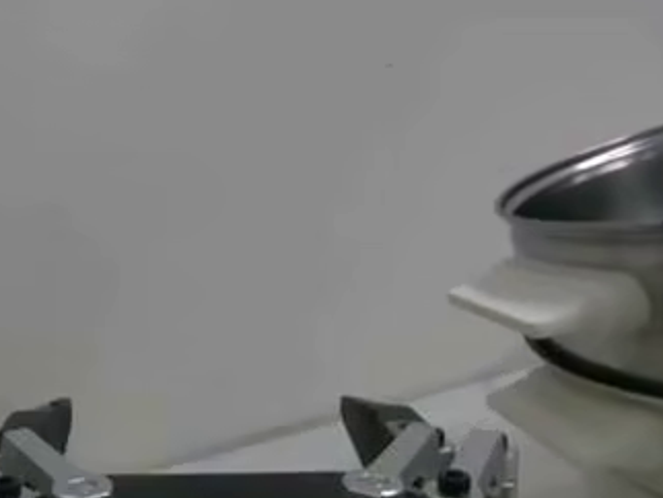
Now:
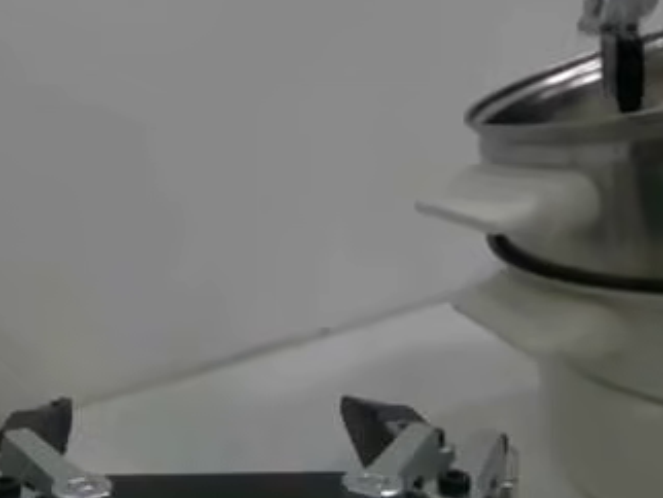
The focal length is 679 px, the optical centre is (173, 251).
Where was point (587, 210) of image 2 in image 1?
[636, 316]
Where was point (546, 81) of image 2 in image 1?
[579, 165]
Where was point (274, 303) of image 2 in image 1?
[293, 383]
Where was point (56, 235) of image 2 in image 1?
[71, 310]
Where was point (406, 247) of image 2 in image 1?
[429, 327]
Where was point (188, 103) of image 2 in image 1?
[207, 180]
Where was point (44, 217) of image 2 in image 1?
[59, 291]
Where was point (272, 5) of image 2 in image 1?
[292, 85]
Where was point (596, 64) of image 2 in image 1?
[630, 149]
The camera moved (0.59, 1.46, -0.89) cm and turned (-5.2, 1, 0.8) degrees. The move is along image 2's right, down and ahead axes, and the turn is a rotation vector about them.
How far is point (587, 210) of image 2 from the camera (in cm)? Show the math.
Match in image 1: (636, 316)
Lens distortion: small
Corrected for the turn = (636, 316) rotated by (5.2, -1, -0.8) degrees = (617, 248)
Shift in y = 248 - 210 = 38 px
Pixels from centre = 248 - 251 = -3 px
Depth = (focal length × move down - pixels from centre × move ahead) / shift = (679 × 1.46 - (-3) × (-0.89)) / 38 = (991.34 - 2.67) / 38 = 988.67 / 38 = 26.0 cm
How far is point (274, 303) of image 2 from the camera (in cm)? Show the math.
Match in image 1: (293, 383)
Lens distortion: small
Corrected for the turn = (293, 383) rotated by (5.2, -1, -0.8) degrees = (281, 318)
Shift in y = 318 - 303 = 15 px
Pixels from centre = 318 - 251 = 67 px
Depth = (focal length × move down - pixels from centre × move ahead) / shift = (679 × 1.46 - 67 × (-0.89)) / 15 = (991.34 - (-59.63)) / 15 = 1050.97 / 15 = 70.1 cm
